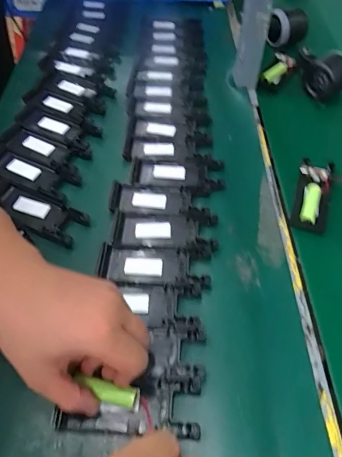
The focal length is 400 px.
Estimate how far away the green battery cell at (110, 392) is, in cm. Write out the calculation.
Opposite edges: (74, 379), (139, 396)
Actual size ≈ 5.0 cm
Apparent size = sqrt((139 - 74)^2 + (396 - 379)^2) = 67 px
Depth = focal length * actual size / apparent size = 400 * 5.0 / 67 = 29.9 cm
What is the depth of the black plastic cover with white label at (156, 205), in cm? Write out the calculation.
Opposite edges: (109, 201), (217, 216)
Actual size ≈ 11.4 cm
Apparent size = sqrt((217 - 109)^2 + (216 - 201)^2) = 109 px
Depth = focal length * actual size / apparent size = 400 * 11.4 / 109 = 41.8 cm
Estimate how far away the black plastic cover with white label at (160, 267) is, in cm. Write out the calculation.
Opposite edges: (99, 259), (210, 279)
Actual size ≈ 10.5 cm
Apparent size = sqrt((210 - 99)^2 + (279 - 259)^2) = 113 px
Depth = focal length * actual size / apparent size = 400 * 10.5 / 113 = 37.2 cm
